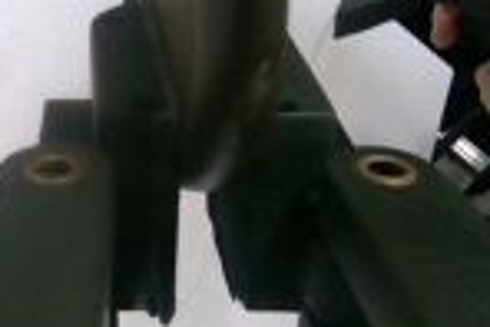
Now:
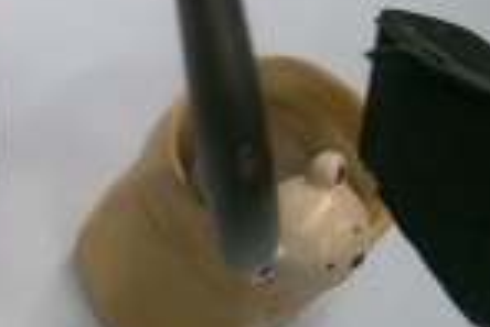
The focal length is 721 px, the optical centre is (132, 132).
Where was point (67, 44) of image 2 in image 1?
out of view
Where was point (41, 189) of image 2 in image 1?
out of view
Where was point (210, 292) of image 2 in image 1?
out of view
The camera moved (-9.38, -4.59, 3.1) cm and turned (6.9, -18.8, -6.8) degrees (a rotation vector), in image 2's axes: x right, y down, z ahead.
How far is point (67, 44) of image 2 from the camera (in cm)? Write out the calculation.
Match in image 1: out of view, so can't triangulate
Depth ~ 30.3 cm
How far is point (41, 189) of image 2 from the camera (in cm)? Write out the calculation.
Match in image 1: out of view, so can't triangulate
Depth ~ 25.9 cm
